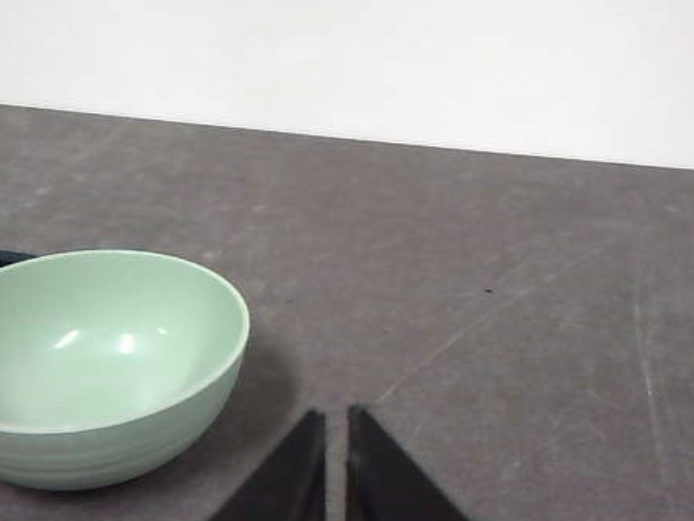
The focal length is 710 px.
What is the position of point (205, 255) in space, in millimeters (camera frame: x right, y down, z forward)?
(-96, -3, 480)

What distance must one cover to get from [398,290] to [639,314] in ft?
0.50

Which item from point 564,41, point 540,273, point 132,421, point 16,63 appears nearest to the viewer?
point 132,421

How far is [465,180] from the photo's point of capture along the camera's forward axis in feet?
2.12

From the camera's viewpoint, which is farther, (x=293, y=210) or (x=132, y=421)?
(x=293, y=210)

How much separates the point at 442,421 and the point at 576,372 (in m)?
0.09

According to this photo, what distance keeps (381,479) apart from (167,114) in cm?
69.4

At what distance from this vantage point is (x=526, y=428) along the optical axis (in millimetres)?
348

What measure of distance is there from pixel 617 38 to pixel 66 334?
0.56 metres

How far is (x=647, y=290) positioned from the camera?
488mm

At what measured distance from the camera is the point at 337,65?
27.58 inches

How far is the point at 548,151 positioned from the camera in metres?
0.72

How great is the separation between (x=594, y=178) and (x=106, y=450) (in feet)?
1.81

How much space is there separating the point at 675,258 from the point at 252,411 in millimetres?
355

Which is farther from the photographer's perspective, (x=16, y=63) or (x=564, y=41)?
(x=16, y=63)

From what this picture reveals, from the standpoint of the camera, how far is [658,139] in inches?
27.82

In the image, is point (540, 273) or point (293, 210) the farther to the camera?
point (293, 210)

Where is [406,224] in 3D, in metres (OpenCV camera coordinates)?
(0.046, -0.028, 0.551)

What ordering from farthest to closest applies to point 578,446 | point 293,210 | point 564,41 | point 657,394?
point 564,41 → point 293,210 → point 657,394 → point 578,446

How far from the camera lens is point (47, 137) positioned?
660mm

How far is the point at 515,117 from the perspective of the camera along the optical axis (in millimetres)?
708

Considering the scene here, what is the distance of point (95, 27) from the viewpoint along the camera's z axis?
0.70 metres

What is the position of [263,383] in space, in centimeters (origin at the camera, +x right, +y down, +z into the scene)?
(-4.3, 6.3, 36.6)
